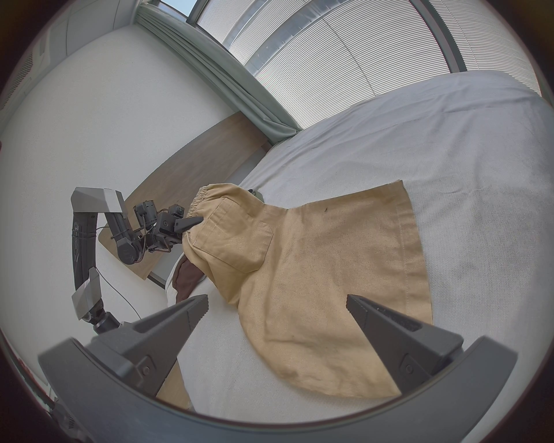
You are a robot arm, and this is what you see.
For this image, determine the depth of the spot at (228, 322). (in cm) No need to be exact. Format: JSON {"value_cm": 23}
Depth comparison between the spot at (301, 259) and the spot at (163, 121): which is farther? Format: JSON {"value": "spot at (163, 121)"}
What's the z-distance of the spot at (224, 255) from the camera? (in cm) No need to be exact. Format: JSON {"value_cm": 25}
